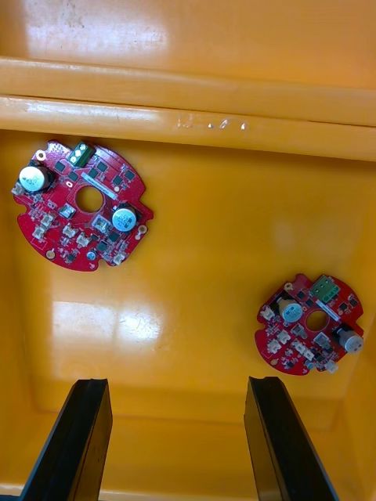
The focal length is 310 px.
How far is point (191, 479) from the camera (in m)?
0.263
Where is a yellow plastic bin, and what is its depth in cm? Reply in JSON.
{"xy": [305, 108], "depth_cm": 13.9}
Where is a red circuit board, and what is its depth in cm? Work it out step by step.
Pixel: (344, 305)
Endpoints: (274, 367), (343, 283)
Span in the image = √((343 − 274)² + (367 − 283)²) = 109 px
Actual span ≈ 9.0 cm
Depth = focal length × actual span ÷ span in the image = 310 × 9.0 ÷ 109 = 25.6 cm
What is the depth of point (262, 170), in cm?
21.2
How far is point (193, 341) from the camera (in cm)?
26.9
